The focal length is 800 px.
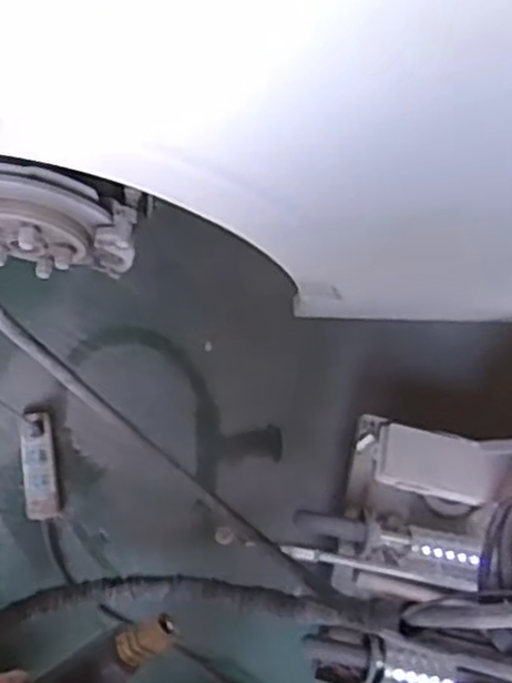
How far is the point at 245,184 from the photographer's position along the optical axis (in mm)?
1275

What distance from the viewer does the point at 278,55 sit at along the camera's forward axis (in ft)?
3.77

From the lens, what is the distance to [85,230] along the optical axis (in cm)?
107.9

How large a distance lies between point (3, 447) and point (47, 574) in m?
0.23

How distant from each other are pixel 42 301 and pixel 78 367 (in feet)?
0.45

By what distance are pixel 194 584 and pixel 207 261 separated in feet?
1.75

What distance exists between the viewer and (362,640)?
1.23m

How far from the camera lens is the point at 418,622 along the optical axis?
0.81 metres

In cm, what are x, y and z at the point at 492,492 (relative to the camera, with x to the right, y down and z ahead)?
(36.6, 23.4, 131.7)

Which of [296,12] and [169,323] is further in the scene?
[169,323]

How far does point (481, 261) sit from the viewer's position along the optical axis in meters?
1.54

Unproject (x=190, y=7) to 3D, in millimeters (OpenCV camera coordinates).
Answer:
(-92, -465, 1084)

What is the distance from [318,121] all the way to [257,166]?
117 mm

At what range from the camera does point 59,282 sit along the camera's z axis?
4.654 feet

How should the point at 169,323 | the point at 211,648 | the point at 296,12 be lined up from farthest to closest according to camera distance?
the point at 169,323
the point at 211,648
the point at 296,12

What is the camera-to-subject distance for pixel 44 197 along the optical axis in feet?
3.37

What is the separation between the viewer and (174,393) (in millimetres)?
1403

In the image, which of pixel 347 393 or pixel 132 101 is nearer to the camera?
pixel 132 101

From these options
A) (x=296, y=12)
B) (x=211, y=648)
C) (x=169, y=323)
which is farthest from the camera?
(x=169, y=323)

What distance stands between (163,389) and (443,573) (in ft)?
1.77

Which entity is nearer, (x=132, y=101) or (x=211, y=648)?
(x=132, y=101)

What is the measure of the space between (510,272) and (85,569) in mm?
921

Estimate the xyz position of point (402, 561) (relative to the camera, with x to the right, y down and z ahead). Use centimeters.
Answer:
(22.8, 34.6, 132.1)
